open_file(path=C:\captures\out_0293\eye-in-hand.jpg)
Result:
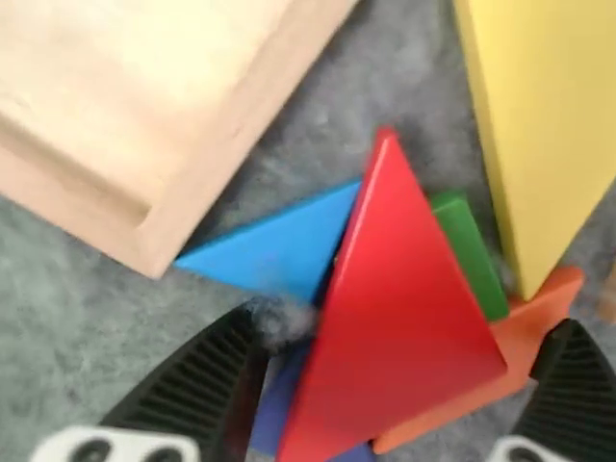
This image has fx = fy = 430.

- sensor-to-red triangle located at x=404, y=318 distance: 10.0 cm
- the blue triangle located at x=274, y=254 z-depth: 10.0 cm
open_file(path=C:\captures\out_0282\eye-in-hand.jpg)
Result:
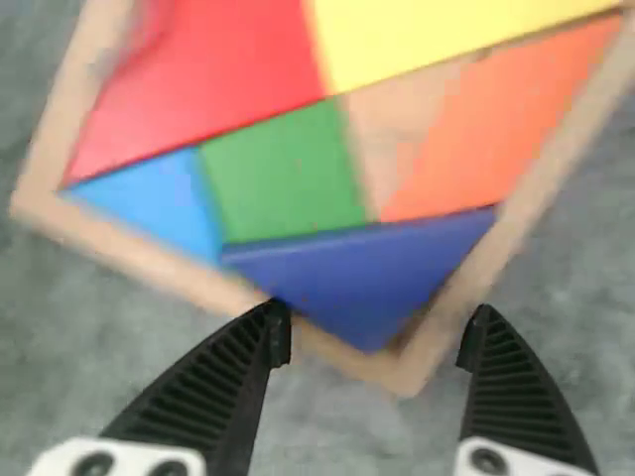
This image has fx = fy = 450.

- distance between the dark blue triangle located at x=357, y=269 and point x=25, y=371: 10.2 cm
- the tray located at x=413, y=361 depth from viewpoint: 12.3 cm
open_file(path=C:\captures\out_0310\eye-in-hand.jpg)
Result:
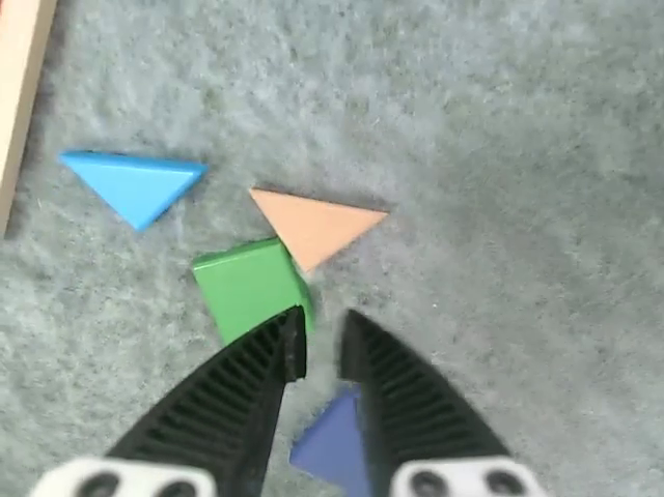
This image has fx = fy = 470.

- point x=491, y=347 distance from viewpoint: 18.7 cm
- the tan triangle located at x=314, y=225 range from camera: 16.0 cm
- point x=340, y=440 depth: 19.7 cm
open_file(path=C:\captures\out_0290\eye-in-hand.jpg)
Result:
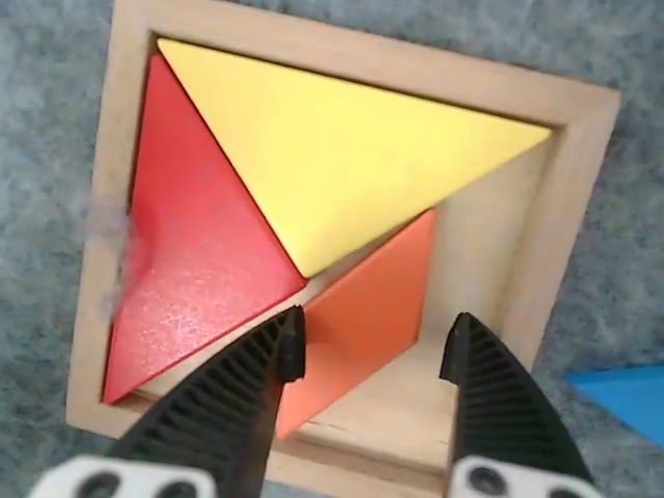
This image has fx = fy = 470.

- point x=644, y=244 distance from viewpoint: 11.9 cm
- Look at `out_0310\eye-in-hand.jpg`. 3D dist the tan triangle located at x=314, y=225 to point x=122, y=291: 8.0 cm
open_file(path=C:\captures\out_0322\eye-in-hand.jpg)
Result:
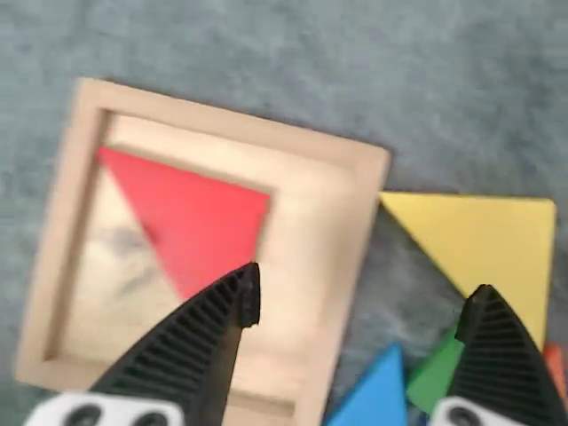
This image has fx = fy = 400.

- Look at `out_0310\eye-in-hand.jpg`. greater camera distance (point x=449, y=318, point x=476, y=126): Point x=449, y=318
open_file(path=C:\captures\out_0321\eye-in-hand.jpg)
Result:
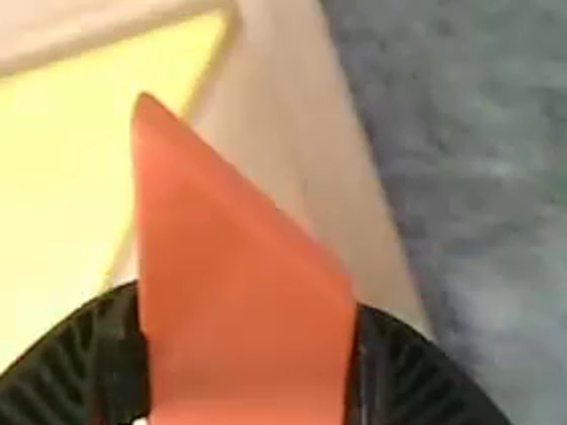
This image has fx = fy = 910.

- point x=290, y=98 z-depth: 12.4 cm
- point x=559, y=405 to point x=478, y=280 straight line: 2.3 cm
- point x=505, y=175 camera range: 13.0 cm
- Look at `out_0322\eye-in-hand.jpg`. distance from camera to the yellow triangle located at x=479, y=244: 15.4 cm
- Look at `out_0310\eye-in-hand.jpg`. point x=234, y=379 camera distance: 9.4 cm
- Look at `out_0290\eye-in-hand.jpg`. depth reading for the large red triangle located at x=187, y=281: 12.2 cm
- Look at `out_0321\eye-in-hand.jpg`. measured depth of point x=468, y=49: 12.7 cm
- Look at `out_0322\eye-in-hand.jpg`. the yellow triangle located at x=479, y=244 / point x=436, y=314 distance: 3.3 cm
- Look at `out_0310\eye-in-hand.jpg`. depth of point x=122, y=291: 17.8 cm
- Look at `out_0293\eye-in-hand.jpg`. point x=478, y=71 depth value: 9.5 cm
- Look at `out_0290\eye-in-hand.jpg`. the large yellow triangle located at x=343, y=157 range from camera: 11.3 cm
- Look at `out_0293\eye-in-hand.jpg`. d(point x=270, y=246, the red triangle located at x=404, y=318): 3.5 cm
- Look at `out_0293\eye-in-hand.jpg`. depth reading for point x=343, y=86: 9.9 cm
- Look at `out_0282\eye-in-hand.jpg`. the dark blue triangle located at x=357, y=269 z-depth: 11.2 cm
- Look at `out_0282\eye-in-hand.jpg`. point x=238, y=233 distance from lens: 11.3 cm
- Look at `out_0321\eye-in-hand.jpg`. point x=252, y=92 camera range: 13.0 cm
